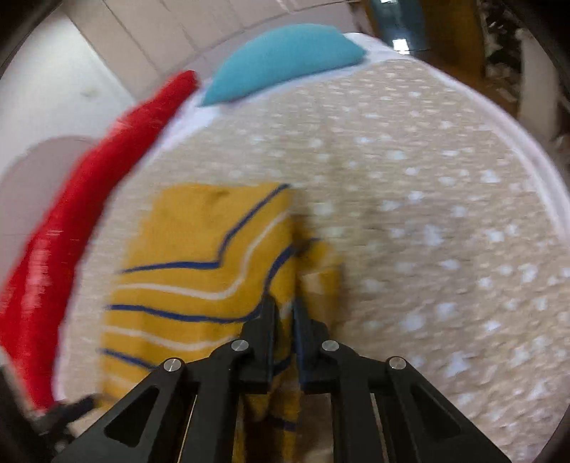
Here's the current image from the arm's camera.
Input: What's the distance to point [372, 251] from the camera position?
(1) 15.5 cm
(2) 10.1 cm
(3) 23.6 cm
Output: 1
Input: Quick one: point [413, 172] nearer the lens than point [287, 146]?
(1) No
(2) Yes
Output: 2
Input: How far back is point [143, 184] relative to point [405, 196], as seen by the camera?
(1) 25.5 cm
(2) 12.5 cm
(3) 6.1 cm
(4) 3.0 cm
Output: 1
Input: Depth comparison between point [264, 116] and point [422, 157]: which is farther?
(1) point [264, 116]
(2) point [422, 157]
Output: 1
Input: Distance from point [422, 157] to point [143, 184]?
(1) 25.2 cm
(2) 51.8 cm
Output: 2
